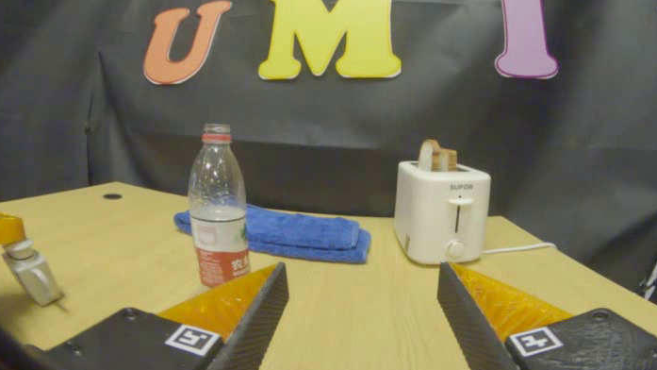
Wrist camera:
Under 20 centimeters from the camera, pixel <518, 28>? nope
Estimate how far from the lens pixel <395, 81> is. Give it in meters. ~0.622 meters
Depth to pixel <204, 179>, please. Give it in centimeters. ~29.6 centimeters
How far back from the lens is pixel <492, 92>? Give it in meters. ~0.560 meters
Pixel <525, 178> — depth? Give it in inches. ~23.1 inches
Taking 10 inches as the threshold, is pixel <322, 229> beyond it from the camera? yep
